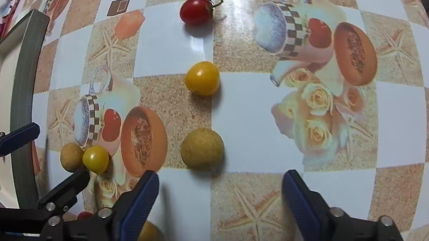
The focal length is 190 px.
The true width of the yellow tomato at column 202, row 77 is 2.1 cm.
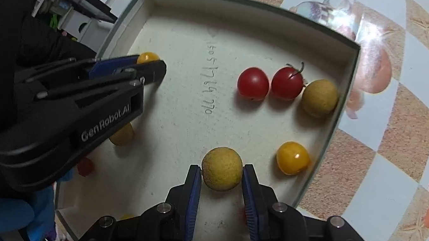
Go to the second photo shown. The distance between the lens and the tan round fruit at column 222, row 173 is 10.4 cm.
